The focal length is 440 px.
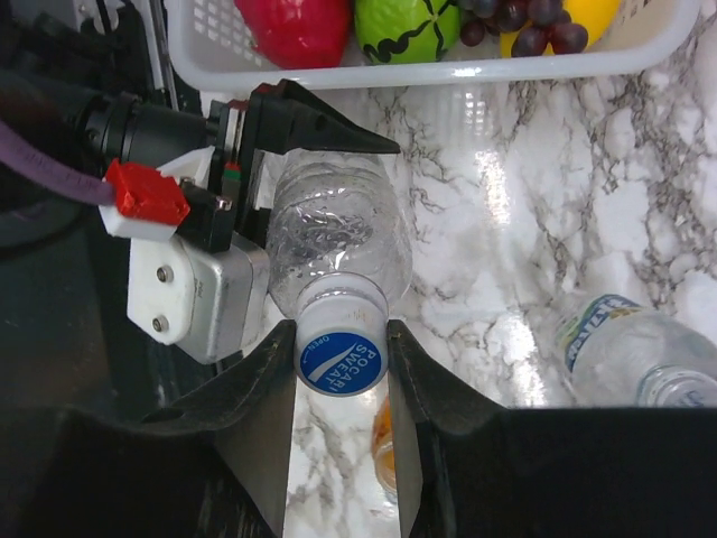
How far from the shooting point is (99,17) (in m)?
0.444

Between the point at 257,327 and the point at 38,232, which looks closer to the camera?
the point at 257,327

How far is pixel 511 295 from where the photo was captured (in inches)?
14.93

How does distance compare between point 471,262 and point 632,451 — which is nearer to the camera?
point 632,451

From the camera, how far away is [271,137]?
17.9cm

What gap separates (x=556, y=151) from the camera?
36.5 centimetres

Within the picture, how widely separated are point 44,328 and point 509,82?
1.805ft

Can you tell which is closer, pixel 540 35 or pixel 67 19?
pixel 540 35

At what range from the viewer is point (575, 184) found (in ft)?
1.190

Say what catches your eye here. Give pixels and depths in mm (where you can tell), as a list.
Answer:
- clear bottle [336,241]
- blue cap [340,361]: 129 mm

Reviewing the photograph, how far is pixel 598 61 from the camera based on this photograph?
0.258 m

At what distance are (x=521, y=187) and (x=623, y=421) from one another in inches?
14.48

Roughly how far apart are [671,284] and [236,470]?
0.386 m

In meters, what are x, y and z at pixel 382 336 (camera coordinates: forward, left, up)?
(0.132, -0.006, -0.020)

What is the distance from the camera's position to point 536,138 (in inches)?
14.48

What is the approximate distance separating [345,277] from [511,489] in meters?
0.110

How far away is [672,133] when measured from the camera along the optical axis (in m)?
0.344

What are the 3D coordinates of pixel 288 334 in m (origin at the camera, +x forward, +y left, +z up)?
(0.130, 0.022, -0.019)
